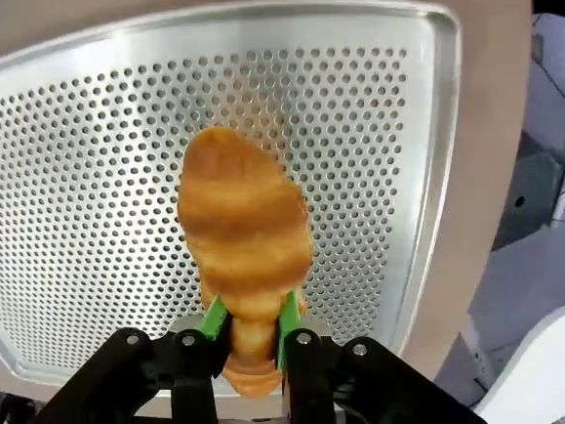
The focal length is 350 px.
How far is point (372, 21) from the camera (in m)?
0.16
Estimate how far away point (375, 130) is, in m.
0.19
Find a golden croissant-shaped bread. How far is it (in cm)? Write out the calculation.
Position in the image: (242, 214)
Edges: (199, 272), (310, 240)
Size in the image = √((310 - 199)² + (272 - 240)²) = 116 px
Actual size ≈ 4.0 cm
Depth = focal length · actual size / size in the image = 350 · 4.0 / 116 = 12.1 cm
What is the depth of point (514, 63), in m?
0.17
